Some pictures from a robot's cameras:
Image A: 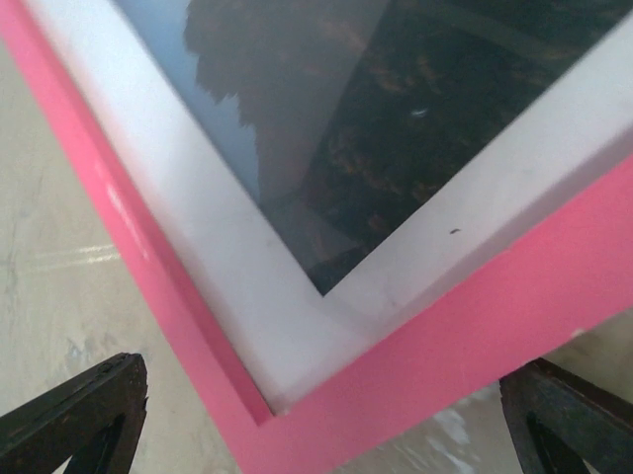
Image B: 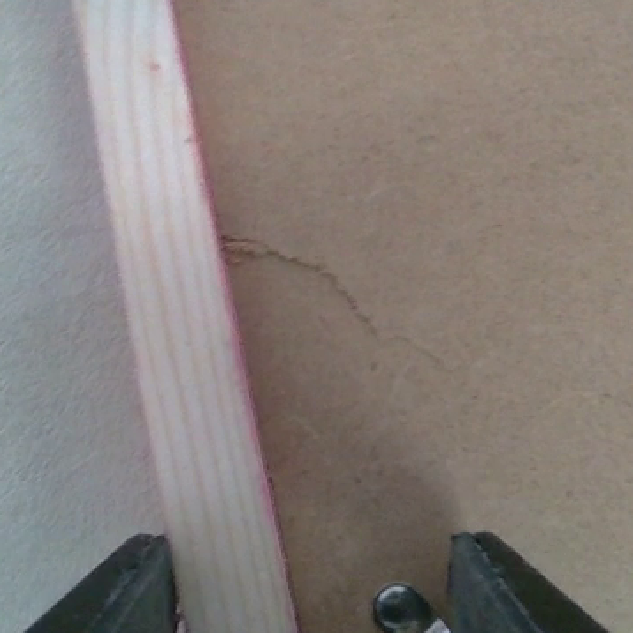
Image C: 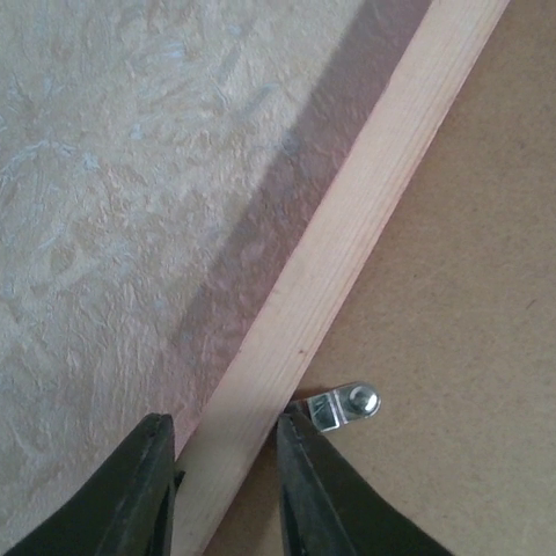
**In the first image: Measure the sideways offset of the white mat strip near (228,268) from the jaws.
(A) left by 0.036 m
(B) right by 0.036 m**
A

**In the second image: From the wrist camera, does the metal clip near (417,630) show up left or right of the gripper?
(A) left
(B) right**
B

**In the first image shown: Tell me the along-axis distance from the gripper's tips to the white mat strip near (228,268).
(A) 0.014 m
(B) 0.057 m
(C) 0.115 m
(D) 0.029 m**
B

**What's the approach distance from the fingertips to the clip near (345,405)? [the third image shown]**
0.010 m

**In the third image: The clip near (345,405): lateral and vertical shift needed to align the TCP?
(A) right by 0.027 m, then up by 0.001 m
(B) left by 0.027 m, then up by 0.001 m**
A

